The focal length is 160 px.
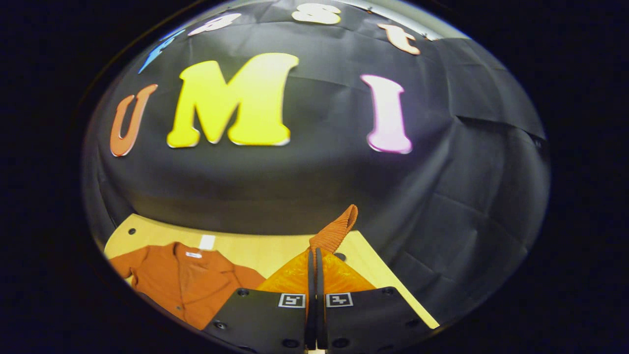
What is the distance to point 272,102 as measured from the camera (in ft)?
1.08

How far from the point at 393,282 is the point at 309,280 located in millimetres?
415

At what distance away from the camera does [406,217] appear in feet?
1.97

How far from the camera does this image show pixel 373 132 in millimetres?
416

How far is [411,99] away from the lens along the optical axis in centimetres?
40.6

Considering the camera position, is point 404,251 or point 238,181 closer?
point 238,181

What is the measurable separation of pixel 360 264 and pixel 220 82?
71.0 cm

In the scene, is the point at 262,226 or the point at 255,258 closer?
the point at 255,258

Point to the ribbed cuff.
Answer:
(339,228)

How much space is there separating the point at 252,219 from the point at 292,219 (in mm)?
128

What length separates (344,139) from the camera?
0.41 metres

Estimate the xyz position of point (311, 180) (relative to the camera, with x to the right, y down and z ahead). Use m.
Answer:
(-0.011, -0.002, 0.433)

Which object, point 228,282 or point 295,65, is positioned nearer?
point 228,282

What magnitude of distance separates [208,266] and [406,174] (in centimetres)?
73.0

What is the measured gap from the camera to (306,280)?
0.08m

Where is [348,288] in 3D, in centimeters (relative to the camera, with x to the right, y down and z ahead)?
(2.0, 7.2, 7.1)

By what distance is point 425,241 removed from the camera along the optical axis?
555mm

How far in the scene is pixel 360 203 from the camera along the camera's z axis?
520mm
